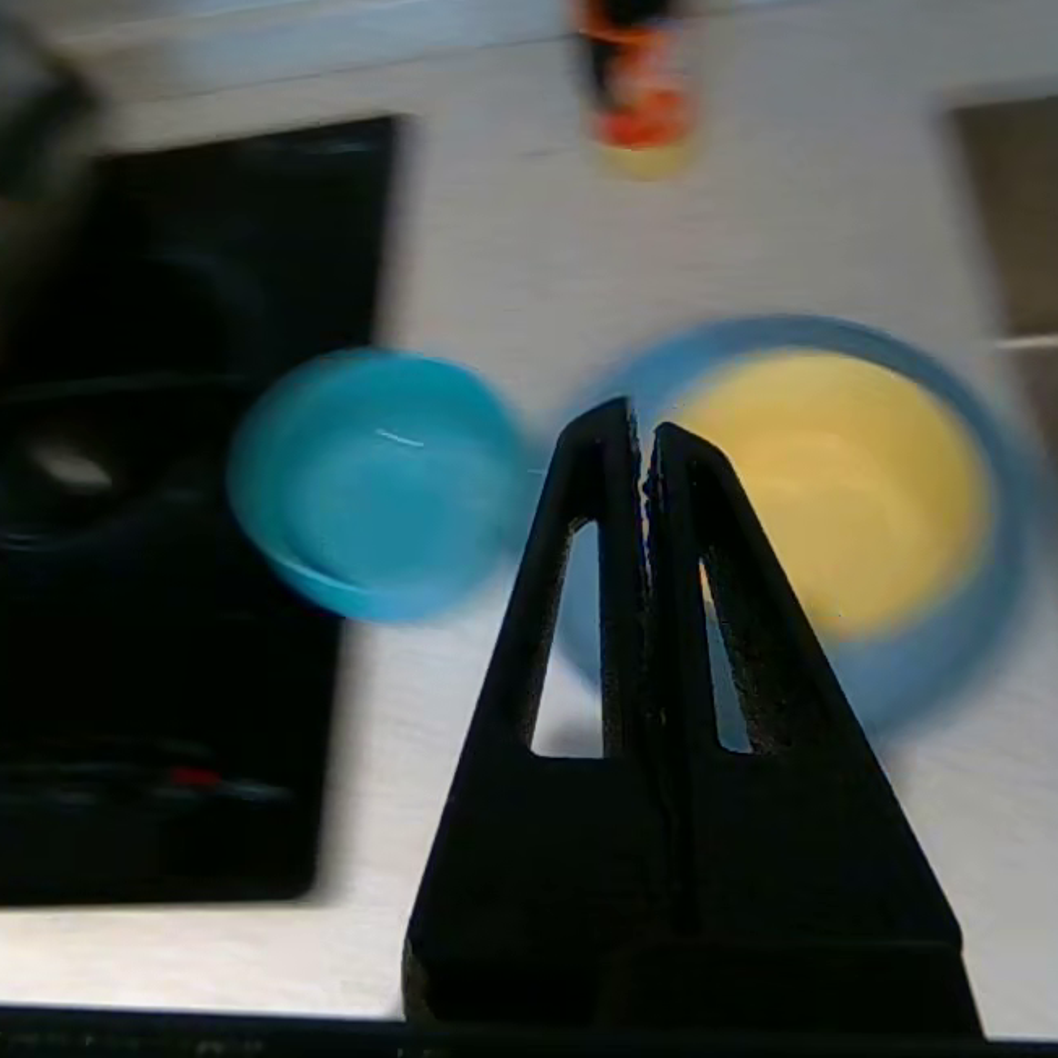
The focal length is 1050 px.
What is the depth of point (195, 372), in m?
0.528
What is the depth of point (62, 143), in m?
0.573
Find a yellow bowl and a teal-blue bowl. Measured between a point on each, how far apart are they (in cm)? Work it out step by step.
Yellow bowl: pixel (834, 481), depth: about 43.1 cm
Teal-blue bowl: pixel (374, 481), depth: about 46.7 cm
Gap across the image: about 19.5 cm
Depth gap = 46.7 - 43.1 = 3.6 cm
Straight-line distance = sqrt(gap across the image^2 + depth gap^2) = sqrt(19.5^2 + 3.6^2) = 19.8 cm
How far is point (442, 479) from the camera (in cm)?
46.4
